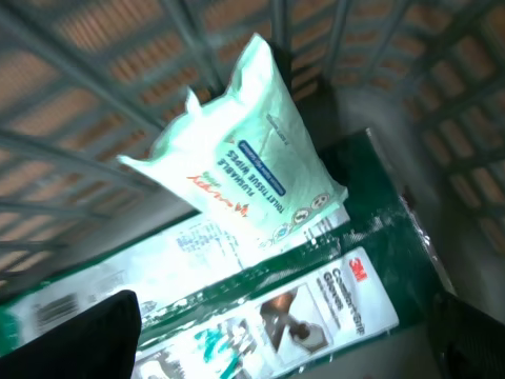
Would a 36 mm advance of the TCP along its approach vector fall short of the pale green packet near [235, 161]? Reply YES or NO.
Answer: YES
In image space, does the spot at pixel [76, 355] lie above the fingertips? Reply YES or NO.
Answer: NO
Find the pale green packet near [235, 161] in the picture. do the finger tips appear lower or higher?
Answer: lower
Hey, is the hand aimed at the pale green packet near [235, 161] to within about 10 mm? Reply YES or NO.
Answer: NO
